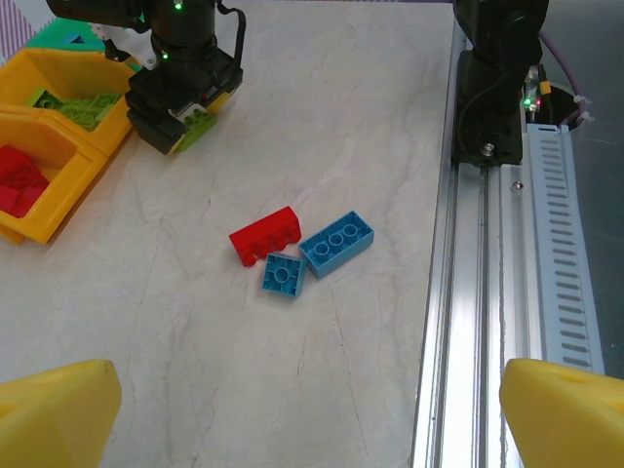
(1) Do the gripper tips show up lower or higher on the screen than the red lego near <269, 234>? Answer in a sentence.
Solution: The gripper tips are lower in the picture.
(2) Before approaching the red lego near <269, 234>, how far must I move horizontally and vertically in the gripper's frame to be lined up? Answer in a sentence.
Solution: The gripper should go 1 inch left and 3 inches down.
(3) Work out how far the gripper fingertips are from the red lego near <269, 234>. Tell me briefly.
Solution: Around 10 inches, I'd say.
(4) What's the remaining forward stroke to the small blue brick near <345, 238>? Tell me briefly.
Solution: The small blue brick near <345, 238>: 10 inches.
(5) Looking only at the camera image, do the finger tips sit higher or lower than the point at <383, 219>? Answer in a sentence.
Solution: The finger tips are lower in the camera image.
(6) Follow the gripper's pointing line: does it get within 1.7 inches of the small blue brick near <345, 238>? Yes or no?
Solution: no
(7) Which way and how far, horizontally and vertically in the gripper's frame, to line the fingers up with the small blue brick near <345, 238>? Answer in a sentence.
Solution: Move 1 inch right and 3 inches down.
